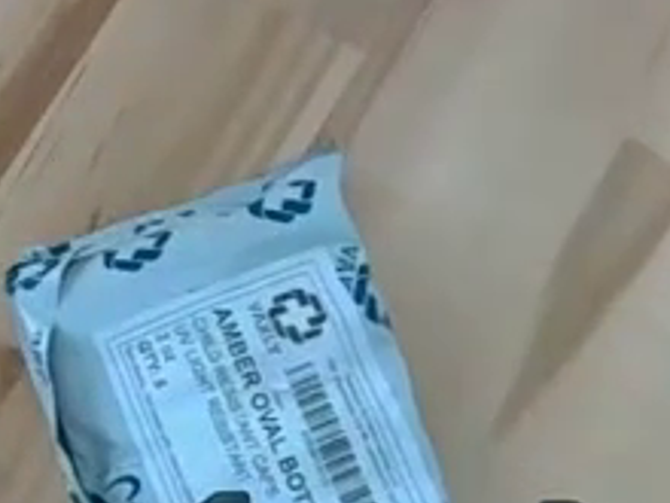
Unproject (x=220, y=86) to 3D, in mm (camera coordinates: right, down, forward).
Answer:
(-41, -57, 361)

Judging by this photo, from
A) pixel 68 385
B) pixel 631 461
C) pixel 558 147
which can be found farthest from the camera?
pixel 558 147

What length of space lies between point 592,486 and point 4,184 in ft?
0.747

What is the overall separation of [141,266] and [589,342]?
15.2 centimetres

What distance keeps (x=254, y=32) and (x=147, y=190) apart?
69 mm

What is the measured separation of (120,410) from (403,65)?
162mm

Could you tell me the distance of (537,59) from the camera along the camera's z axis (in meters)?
0.365

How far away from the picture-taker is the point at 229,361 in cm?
29.1

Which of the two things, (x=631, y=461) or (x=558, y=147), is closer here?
(x=631, y=461)

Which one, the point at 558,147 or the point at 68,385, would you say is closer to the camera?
the point at 68,385

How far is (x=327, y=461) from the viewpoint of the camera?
285 millimetres

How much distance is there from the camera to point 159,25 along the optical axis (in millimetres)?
367

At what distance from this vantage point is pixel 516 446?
327 millimetres

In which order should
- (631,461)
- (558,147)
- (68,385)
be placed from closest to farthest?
(68,385), (631,461), (558,147)

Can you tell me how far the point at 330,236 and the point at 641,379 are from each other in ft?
0.388

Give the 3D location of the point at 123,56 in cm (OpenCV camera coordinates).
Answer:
(-7.6, -6.9, 36.4)

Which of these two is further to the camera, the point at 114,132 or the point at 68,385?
the point at 114,132

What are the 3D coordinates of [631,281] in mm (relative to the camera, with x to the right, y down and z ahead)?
(102, 11, 343)

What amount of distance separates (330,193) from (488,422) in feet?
0.306

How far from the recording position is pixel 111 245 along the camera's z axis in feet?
0.994

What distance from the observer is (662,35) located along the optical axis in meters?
0.367

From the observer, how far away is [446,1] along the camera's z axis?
1.214ft

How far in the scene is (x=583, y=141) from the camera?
35.6cm
